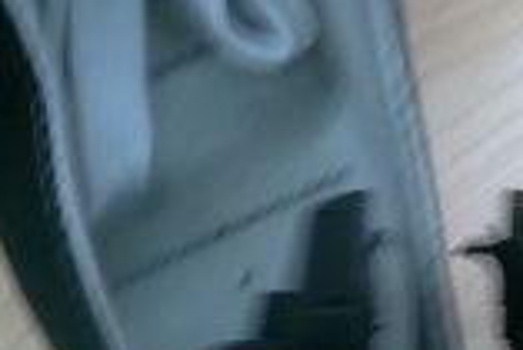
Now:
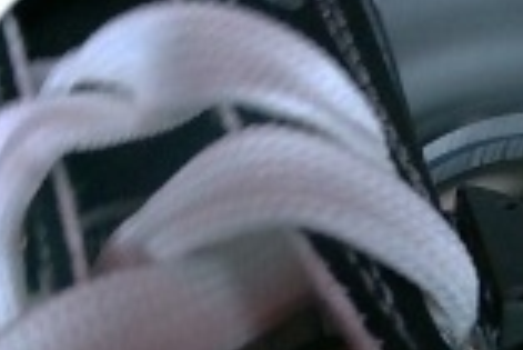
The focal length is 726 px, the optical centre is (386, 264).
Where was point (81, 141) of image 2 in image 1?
out of view
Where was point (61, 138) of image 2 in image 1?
out of view
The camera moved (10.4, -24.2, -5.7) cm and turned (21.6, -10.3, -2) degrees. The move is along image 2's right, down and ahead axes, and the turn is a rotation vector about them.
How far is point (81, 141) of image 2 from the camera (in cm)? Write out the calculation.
Match in image 1: out of view, so can't triangulate
Depth ≈ 8.6 cm
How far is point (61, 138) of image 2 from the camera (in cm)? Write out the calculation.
Match in image 1: out of view, so can't triangulate
Depth ≈ 8.6 cm
